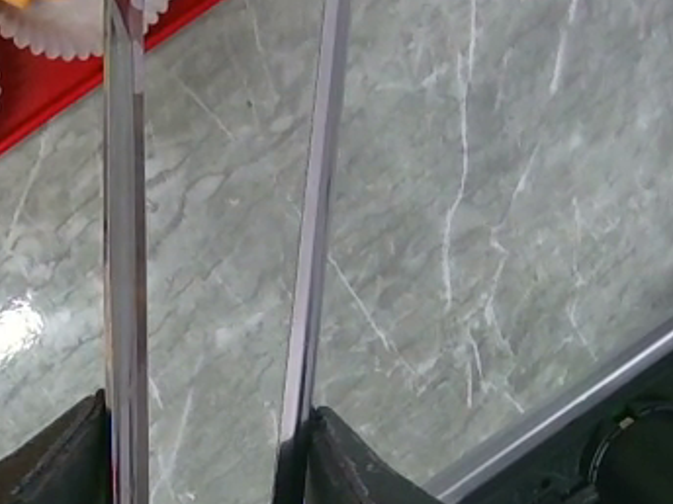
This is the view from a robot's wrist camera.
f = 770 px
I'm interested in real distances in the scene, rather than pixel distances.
What's the as-the-crow-flies distance from point (69, 26) to point (540, 251)? Reply in plain English. Answer: That's roughly 23.2 cm.
What depth does the camera see point (255, 405) at? Reply in plain English. Answer: The depth is 33.5 cm.
Tell me whether point (69, 26) is closer to the camera than point (540, 251). Answer yes or no. Answer: yes
Which is more close to camera, point (22, 225) or point (578, 270)? Reply in plain English. Answer: Point (22, 225), I think.
Estimate the camera's range to point (548, 155). Reply in plain English. Answer: I'd estimate 36.1 cm.
What is the depth value of point (8, 336)? Reply in plain English. Answer: Around 28.5 cm.
dist point (578, 270) to point (8, 336)? Reply in plain English. Answer: Just about 26.4 cm.
Estimate how far point (22, 225) lies from point (548, 155) in the physical scene. Reply in plain English. Answer: Somewhere around 22.9 cm.
